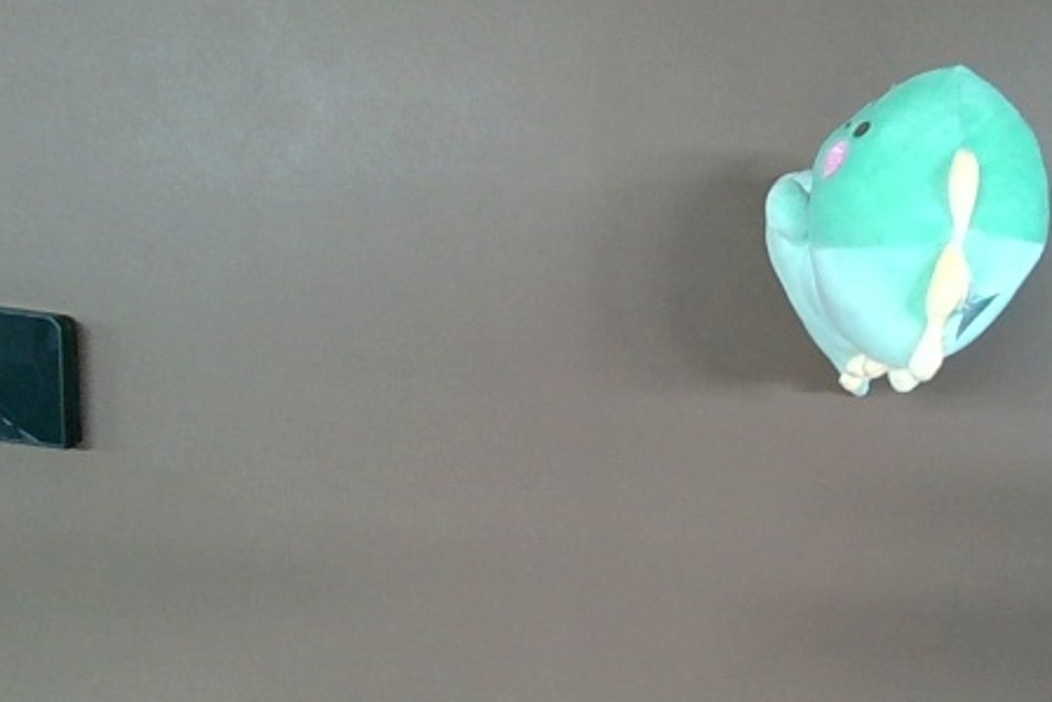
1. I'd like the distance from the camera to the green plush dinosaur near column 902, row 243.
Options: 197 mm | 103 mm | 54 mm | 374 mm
374 mm
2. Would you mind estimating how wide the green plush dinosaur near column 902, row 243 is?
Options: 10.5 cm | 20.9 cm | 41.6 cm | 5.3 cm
10.5 cm
